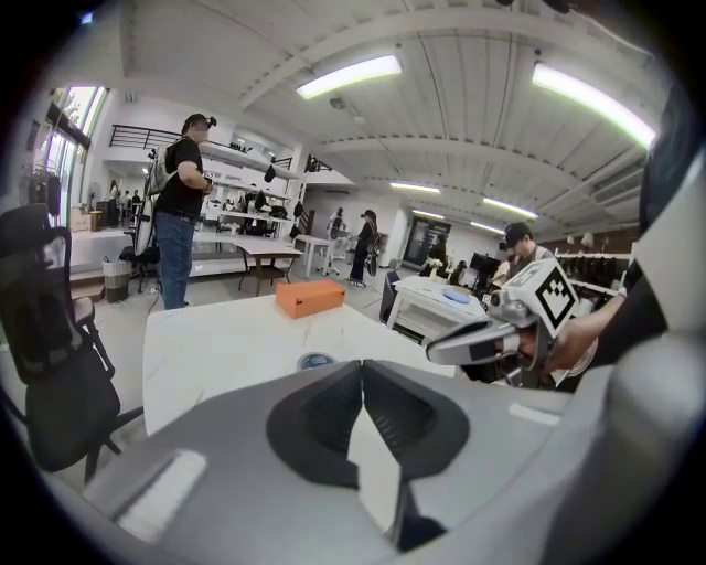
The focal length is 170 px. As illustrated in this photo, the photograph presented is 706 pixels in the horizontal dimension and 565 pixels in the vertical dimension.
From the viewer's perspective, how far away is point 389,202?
4.821 metres

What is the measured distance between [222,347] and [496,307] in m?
0.555

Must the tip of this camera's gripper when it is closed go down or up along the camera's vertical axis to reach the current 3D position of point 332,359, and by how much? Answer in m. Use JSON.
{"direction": "down", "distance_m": 0.123}

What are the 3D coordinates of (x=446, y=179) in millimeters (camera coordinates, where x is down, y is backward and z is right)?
(-2347, -3174, 2078)

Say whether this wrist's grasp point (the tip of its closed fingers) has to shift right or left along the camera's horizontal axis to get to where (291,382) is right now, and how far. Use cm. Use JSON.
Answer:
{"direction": "left", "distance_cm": 3.9}

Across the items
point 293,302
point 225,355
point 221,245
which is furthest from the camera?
point 221,245

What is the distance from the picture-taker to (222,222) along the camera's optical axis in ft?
7.780

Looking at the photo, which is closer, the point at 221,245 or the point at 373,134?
the point at 373,134

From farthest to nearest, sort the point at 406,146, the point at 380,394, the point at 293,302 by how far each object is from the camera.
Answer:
the point at 406,146 → the point at 293,302 → the point at 380,394

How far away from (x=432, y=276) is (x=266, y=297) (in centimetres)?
229.4

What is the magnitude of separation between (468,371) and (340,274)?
3798 mm

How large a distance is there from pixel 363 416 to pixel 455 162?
3741 mm

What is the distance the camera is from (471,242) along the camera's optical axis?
5.001 m

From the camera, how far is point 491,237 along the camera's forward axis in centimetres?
468.1

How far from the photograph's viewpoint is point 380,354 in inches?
18.45

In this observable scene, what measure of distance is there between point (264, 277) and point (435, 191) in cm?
367.5

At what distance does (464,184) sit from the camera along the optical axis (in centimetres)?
306.1

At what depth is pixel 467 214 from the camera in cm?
472.1

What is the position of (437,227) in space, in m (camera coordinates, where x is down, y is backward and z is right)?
(-1.835, -5.180, 2.792)

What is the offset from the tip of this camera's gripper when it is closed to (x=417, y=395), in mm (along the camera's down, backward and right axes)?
(-2, 46, 20)

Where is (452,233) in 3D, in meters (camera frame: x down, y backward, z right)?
(-1.692, -5.211, 3.408)

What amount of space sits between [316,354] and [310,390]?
1.043 ft

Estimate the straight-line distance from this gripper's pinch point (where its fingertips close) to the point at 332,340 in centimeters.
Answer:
40.5

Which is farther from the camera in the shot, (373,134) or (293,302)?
(373,134)

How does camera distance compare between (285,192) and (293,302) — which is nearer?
(293,302)

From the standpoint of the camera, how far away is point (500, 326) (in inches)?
6.19

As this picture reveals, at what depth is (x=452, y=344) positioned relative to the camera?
0.172 meters
